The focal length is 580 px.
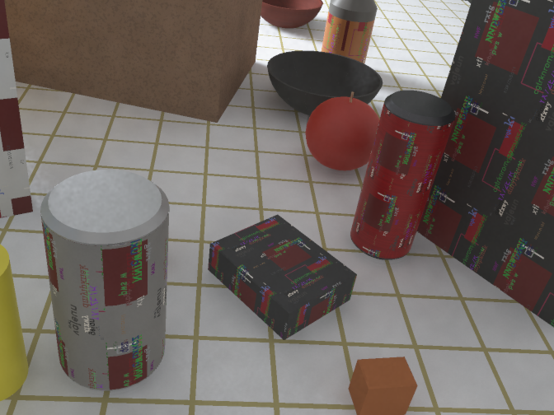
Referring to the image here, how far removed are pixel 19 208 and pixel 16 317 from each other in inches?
6.83

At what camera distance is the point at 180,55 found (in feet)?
2.02

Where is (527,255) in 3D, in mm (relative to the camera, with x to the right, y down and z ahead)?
(192, 37, 452)

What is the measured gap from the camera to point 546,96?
15.96 inches

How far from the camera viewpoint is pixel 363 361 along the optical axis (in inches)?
14.18

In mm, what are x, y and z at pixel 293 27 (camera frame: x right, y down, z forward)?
(26, -291, 944)

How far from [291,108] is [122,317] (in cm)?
44.4

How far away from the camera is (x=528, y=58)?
40.7 centimetres

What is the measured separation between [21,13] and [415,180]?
0.46 meters

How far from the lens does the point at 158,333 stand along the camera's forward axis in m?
0.35

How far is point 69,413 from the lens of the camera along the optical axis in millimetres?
338

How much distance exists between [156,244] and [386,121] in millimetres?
209

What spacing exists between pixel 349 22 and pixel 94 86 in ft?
1.10

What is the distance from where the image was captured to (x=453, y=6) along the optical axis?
3.929ft

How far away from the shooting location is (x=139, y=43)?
0.62 metres

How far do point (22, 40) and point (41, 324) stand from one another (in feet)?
1.26

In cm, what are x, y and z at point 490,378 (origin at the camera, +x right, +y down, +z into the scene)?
(14.6, 11.7, 40.3)

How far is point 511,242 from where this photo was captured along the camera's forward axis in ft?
1.51
